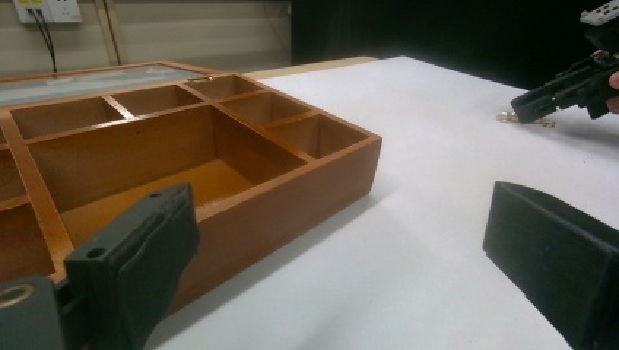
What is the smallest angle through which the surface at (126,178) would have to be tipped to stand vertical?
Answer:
~8°
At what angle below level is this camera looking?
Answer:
~34°
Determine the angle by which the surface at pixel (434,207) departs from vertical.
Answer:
~90°
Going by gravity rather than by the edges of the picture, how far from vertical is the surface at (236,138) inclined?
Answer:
~1°
